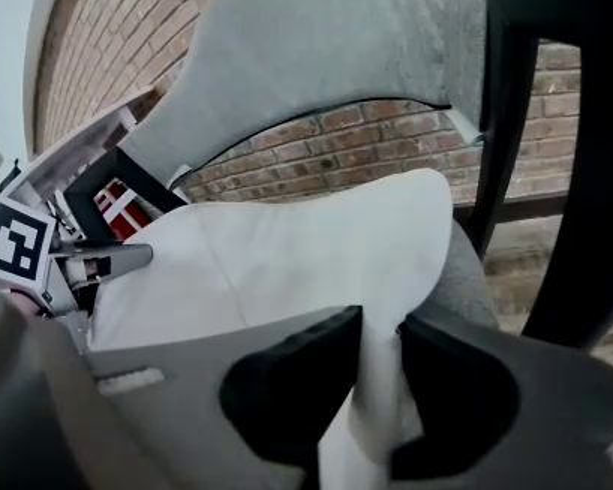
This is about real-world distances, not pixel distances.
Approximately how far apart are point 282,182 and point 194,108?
44.1 cm

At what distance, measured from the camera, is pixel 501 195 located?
14.0cm

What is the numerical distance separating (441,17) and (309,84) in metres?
0.217

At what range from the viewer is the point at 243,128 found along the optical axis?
35.6 centimetres

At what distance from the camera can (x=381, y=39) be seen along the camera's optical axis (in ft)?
0.560

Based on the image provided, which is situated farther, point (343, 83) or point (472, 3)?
point (343, 83)

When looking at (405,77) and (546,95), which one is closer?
(405,77)

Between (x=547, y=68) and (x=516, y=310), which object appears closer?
(x=547, y=68)

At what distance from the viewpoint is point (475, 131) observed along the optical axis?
0.125 meters

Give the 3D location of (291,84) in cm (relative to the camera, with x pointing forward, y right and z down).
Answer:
(28.8, -3.4, -23.2)

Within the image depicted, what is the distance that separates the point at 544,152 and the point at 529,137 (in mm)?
72

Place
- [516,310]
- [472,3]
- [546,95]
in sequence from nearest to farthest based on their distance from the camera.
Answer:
1. [472,3]
2. [546,95]
3. [516,310]

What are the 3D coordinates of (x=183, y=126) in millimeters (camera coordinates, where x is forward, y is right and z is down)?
(336, -211, -180)

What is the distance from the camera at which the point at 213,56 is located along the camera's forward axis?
0.927 feet

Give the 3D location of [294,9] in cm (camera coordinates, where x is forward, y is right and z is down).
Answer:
(20.7, -3.8, -30.1)

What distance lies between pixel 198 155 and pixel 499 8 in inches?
16.78

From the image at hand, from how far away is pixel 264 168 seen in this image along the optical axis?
2.398 feet

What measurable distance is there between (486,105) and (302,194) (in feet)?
2.252

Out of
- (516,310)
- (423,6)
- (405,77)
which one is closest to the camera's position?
(423,6)

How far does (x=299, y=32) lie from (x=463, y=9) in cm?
24.0

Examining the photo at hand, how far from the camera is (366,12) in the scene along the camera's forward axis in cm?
16.0

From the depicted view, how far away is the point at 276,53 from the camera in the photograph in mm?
261

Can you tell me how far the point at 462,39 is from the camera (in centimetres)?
8.5
